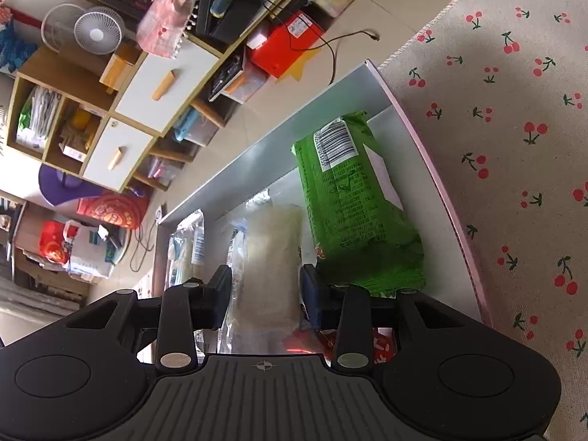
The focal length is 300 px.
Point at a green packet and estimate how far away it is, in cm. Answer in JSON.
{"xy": [366, 242], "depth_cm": 12.9}
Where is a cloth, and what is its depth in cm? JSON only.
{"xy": [490, 87], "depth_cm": 13.7}
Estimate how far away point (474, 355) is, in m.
0.049
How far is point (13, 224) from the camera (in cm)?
145.7
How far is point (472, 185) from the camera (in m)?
0.135
